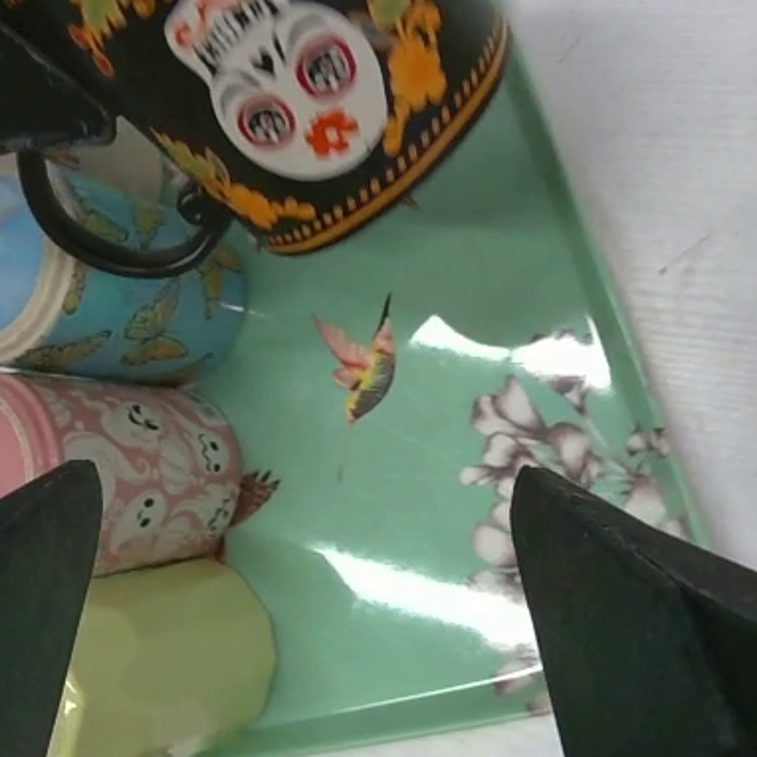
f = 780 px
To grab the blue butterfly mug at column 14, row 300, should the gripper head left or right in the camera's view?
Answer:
Left
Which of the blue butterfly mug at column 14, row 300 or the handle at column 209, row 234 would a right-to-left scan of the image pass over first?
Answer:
The handle
